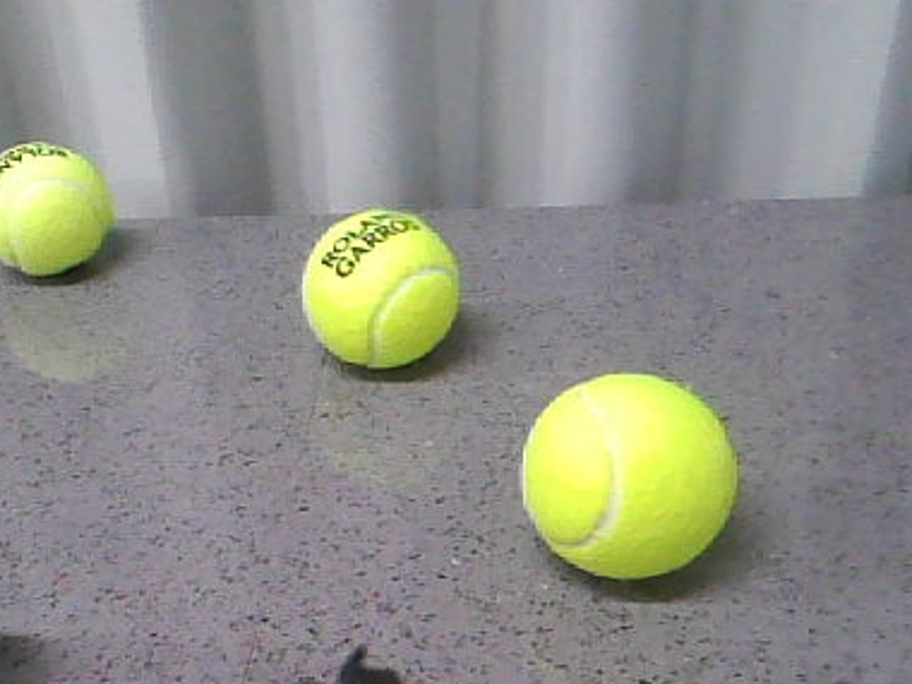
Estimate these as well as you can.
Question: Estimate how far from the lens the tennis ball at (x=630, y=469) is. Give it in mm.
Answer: The depth is 358 millimeters.

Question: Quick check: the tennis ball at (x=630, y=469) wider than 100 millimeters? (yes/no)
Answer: no

